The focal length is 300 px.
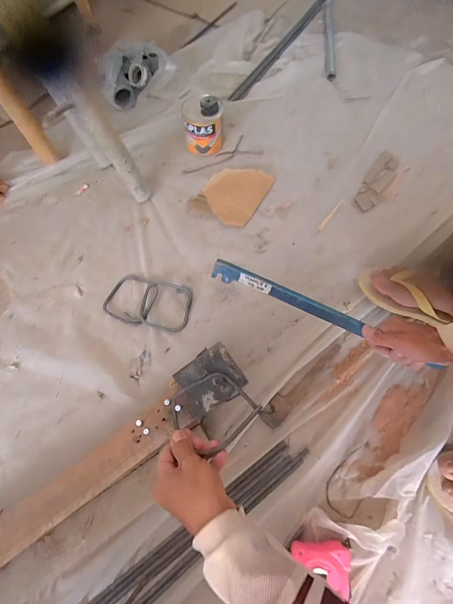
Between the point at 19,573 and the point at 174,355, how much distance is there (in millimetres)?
382

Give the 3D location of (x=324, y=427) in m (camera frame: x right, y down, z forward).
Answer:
(0.173, 0.222, 0.535)

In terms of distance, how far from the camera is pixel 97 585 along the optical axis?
460mm

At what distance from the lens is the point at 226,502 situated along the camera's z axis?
12.46 inches

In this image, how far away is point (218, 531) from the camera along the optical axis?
28.6cm

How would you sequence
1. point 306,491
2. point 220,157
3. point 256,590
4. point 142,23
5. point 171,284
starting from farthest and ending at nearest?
point 142,23, point 220,157, point 171,284, point 306,491, point 256,590

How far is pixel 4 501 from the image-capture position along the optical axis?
19.26 inches

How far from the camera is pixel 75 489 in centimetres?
42.3

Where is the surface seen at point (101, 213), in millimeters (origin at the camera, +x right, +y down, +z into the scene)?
(-290, -206, 700)

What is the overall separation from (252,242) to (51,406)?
0.51m

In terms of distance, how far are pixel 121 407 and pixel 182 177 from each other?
532 millimetres

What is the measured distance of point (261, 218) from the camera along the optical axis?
27.15 inches

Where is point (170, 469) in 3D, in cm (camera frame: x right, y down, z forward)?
(-6.5, 19.5, 35.0)

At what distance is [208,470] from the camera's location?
33.7cm

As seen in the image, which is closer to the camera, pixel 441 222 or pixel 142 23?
pixel 441 222

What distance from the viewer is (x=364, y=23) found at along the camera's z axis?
914 mm

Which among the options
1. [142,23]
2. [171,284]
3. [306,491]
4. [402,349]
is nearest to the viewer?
[402,349]

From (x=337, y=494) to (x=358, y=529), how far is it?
0.170 ft

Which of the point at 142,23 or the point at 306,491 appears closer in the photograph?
the point at 306,491

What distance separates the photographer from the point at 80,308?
617 millimetres

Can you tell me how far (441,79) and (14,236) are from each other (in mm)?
1190

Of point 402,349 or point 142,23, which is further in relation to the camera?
point 142,23

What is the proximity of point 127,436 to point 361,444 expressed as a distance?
393mm
